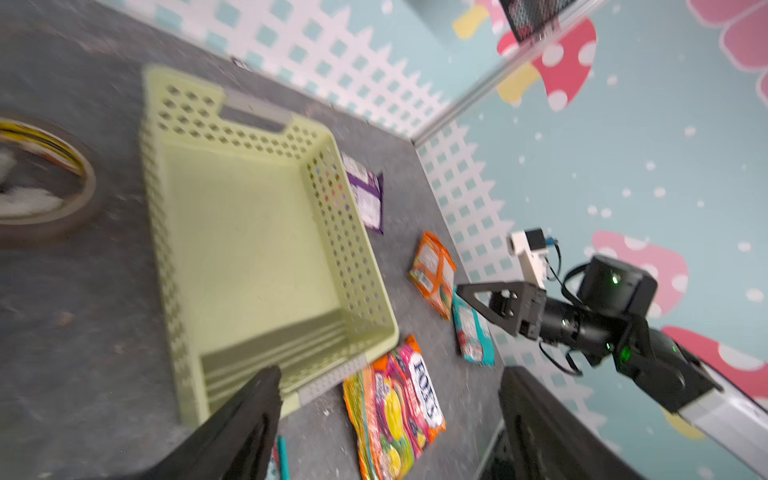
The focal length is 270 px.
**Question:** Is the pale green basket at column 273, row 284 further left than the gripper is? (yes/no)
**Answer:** Yes.

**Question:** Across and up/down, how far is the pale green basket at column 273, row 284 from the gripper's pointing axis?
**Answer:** Left by 138 millimeters and down by 110 millimeters.

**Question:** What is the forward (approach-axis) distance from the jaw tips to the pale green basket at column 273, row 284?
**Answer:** 200 millimeters.

